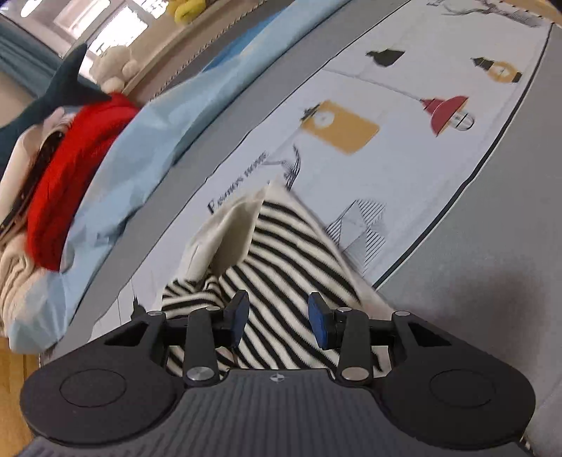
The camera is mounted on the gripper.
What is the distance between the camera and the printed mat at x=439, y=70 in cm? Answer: 25.7 centimeters from the camera.
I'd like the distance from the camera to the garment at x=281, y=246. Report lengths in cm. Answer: Its depth is about 27.3 centimeters.
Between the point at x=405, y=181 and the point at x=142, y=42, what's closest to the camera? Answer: Closer: the point at x=405, y=181
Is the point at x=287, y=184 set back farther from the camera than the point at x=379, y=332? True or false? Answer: True
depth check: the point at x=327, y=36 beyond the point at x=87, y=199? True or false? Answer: False
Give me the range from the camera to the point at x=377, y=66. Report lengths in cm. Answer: It's about 31.9 centimeters away.
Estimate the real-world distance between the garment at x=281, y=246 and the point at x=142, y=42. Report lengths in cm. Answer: It's about 161.7 centimeters.
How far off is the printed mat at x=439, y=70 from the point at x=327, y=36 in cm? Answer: Roughly 28.2 centimeters in a straight line.
